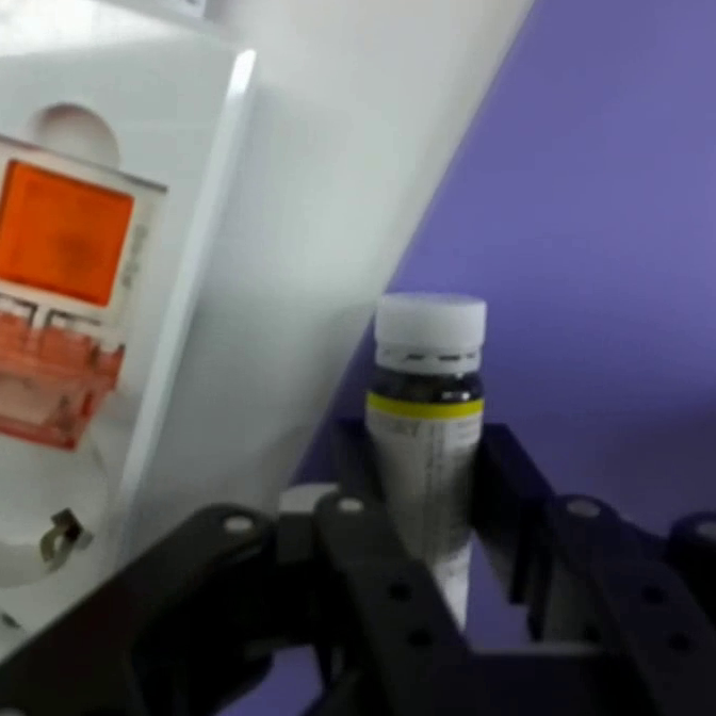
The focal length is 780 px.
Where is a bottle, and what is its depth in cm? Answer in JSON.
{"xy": [423, 401], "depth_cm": 14.9}
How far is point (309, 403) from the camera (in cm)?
17.6
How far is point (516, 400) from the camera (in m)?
0.18
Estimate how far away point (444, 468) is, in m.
0.15
